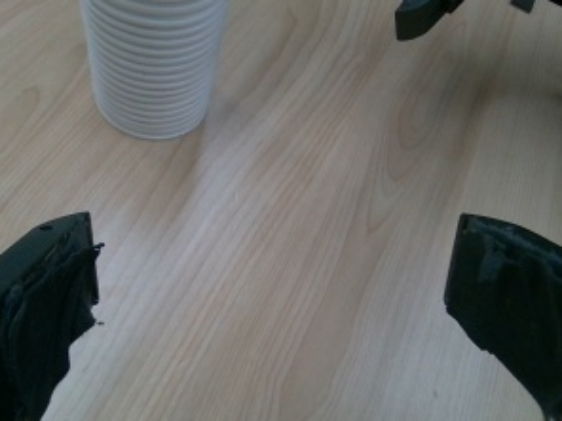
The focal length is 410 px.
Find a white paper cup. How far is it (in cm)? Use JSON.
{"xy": [152, 36], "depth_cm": 18.6}
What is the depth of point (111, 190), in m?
0.232
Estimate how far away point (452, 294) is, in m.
0.092
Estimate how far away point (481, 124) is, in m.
0.307
